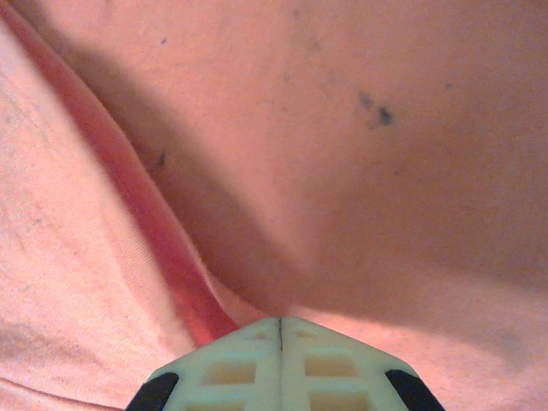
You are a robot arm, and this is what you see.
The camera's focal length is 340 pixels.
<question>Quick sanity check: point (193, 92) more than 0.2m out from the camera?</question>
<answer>No</answer>
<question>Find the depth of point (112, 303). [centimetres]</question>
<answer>It's roughly 11cm from the lens.</answer>
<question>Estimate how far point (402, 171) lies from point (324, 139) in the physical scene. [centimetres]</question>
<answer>2cm</answer>
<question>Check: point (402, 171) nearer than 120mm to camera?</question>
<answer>Yes</answer>
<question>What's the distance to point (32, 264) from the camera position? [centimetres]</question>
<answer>Around 11cm.</answer>
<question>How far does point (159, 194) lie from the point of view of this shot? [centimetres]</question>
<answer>The depth is 10cm.</answer>
